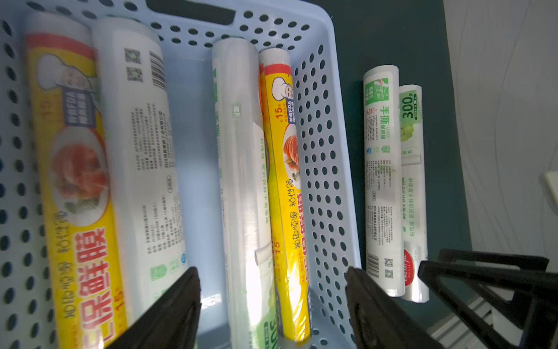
Question: Relative to the slim white cylindrical plastic-wrap roll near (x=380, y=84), is steering to the left a move toward or away from it?
Answer: Away from

Question: If this photo were cropped to just its right half, would most of the slim white cylindrical plastic-wrap roll survive the crop?
Answer: Yes

